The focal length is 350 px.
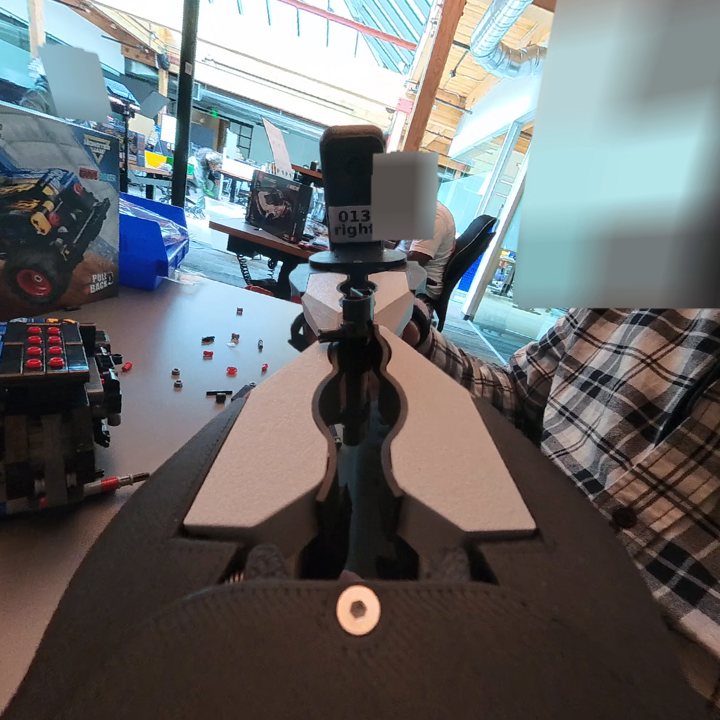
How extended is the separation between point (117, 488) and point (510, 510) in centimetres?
23.5

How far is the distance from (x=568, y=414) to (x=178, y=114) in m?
1.599

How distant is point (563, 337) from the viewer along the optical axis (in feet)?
1.208

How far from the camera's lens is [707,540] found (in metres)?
0.179

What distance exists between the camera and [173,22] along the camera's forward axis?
4.850 metres

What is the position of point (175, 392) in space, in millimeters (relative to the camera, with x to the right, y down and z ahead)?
(-171, 31, 326)

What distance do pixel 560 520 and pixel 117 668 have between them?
0.071 metres

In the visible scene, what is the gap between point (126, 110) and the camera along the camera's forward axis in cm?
244.0

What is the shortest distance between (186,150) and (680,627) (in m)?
1.693

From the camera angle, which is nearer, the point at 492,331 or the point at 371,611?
the point at 371,611

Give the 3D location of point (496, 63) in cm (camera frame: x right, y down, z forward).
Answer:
(144.4, -312.1, 376.9)

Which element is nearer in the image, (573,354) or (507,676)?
(507,676)

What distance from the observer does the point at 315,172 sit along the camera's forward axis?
8.263 feet

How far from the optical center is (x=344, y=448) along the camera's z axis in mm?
323

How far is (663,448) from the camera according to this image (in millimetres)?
207

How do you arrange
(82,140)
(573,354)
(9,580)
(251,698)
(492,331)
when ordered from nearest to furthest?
(251,698) < (9,580) < (573,354) < (82,140) < (492,331)

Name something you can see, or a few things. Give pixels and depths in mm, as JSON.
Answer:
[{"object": "slim black holed lego beam", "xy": [353, 383], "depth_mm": 132}, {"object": "silver screw", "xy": [358, 610], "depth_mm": 51}]

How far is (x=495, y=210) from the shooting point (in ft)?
15.472
